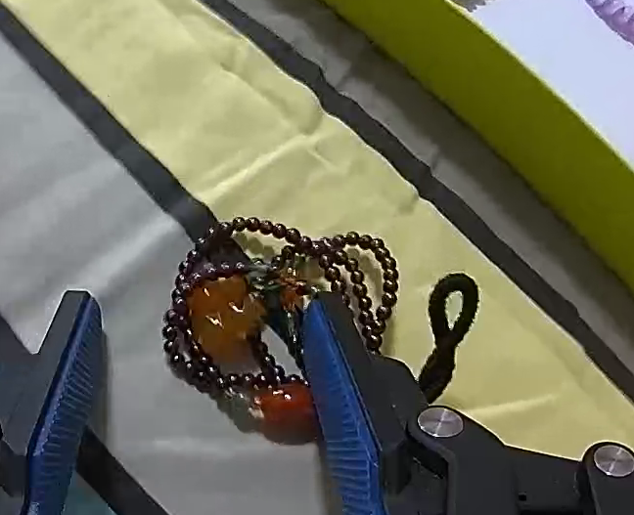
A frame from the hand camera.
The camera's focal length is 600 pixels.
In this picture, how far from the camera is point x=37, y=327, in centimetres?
Looks like 11.9 centimetres.
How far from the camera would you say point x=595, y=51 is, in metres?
Estimated at 0.189 metres.
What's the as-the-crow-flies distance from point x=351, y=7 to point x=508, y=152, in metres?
roughly 0.060 metres
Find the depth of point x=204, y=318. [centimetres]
12.6 centimetres.
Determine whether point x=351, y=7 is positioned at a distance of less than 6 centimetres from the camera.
No
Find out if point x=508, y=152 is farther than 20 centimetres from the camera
No
